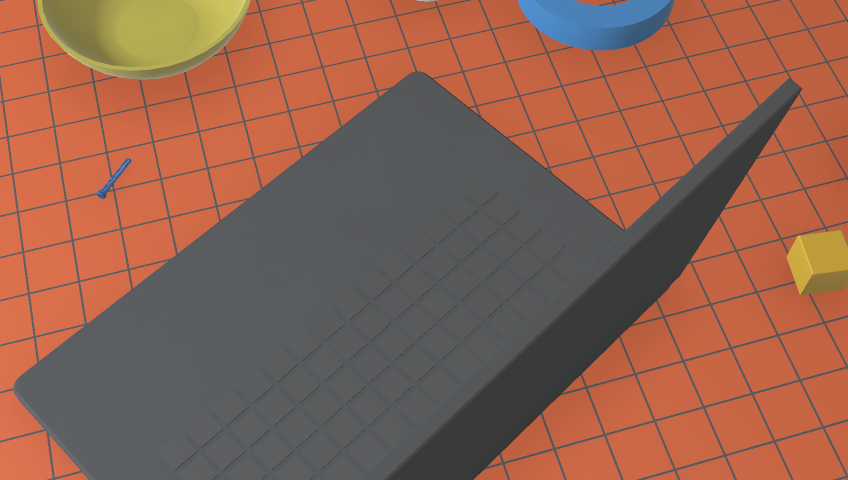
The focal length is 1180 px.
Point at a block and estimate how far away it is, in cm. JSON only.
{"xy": [819, 262], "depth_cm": 71.1}
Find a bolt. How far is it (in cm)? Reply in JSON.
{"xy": [113, 179], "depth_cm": 76.8}
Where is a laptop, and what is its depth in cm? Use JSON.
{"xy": [375, 307], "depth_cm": 71.2}
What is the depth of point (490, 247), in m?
0.732
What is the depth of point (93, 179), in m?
0.773
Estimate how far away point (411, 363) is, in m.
0.692
